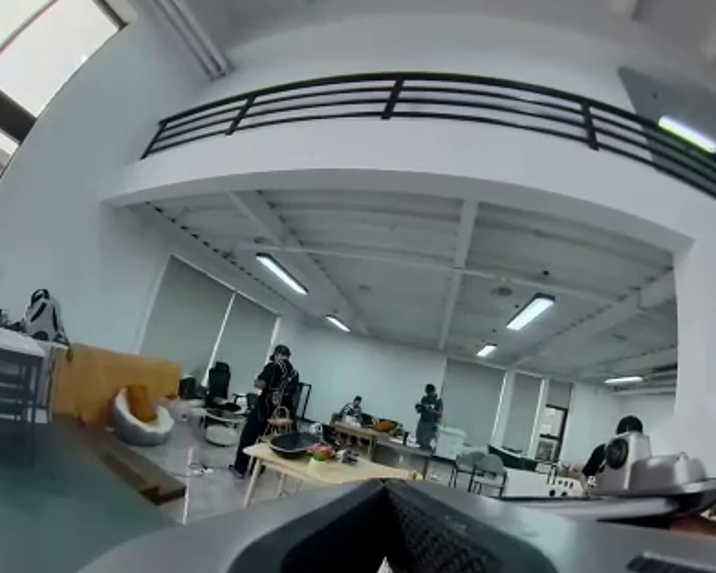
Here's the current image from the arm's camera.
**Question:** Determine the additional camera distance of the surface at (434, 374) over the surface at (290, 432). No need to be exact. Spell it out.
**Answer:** two hundred eighty centimetres

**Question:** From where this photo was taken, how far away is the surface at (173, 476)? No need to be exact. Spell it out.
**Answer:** one hundred ninety-two centimetres

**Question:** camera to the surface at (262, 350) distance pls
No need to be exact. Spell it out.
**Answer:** five hundred forty-five centimetres

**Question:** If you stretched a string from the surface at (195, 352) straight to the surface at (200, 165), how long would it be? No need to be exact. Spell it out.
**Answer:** three hundred forty-six centimetres

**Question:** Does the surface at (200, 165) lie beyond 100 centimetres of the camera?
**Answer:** yes

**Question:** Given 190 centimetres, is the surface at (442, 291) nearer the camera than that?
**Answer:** no

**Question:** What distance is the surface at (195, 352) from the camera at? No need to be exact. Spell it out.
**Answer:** four hundred thirty-nine centimetres

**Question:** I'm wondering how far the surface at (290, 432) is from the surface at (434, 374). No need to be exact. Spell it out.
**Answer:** three hundred forty-eight centimetres

